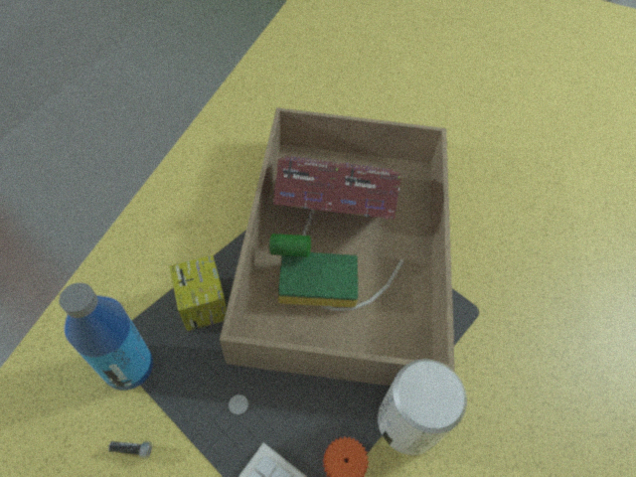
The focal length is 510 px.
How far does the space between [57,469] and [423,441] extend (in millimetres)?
393

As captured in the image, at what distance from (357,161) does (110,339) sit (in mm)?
472

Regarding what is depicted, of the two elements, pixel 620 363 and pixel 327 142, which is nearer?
pixel 620 363

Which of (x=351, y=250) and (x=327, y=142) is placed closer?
(x=351, y=250)

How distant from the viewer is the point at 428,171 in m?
0.810

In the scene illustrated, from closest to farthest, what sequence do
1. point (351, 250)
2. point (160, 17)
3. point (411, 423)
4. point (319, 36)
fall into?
point (411, 423) < point (351, 250) < point (319, 36) < point (160, 17)

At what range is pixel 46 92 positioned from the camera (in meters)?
2.125

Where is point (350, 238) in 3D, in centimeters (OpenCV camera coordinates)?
(4.7, -0.1, 73.0)

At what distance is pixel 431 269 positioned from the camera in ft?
2.320

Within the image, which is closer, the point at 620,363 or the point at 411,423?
the point at 411,423

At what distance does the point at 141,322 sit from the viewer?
2.115ft

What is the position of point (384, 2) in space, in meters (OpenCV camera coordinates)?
(0.141, -0.504, 1.080)

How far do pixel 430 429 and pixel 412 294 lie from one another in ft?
0.749

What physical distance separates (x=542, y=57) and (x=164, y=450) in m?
0.962

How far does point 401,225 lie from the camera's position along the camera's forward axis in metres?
0.748

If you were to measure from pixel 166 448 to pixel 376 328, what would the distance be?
0.286 m

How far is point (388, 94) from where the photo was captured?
915 mm

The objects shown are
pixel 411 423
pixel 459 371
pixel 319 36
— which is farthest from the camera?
pixel 319 36

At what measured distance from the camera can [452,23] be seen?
105.0cm

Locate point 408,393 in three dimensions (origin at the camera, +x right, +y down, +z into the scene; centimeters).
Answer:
(9.0, 15.3, 50.0)

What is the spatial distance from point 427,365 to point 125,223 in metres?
0.470

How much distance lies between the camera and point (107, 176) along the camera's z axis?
1891mm

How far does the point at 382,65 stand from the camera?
0.962 m
